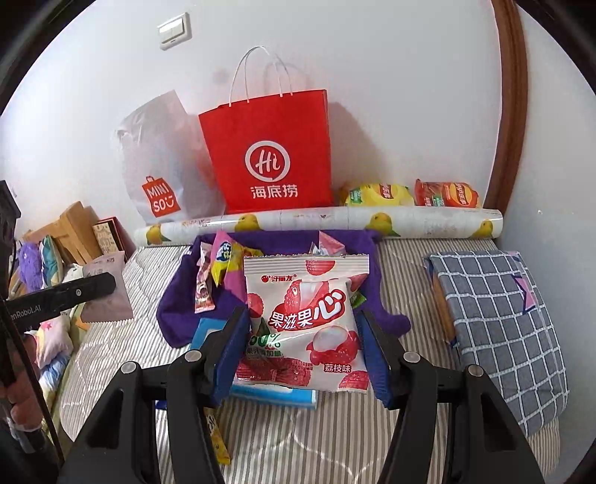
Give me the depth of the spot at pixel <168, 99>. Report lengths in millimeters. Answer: 311 mm
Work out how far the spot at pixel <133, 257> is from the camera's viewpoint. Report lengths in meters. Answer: 0.480 m
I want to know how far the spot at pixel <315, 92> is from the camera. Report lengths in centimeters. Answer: 30.0 cm
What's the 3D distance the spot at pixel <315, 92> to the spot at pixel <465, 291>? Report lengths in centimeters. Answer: 38.2 cm
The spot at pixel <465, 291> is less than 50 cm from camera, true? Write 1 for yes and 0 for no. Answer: 1
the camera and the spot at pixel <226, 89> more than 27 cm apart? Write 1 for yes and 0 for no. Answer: 1
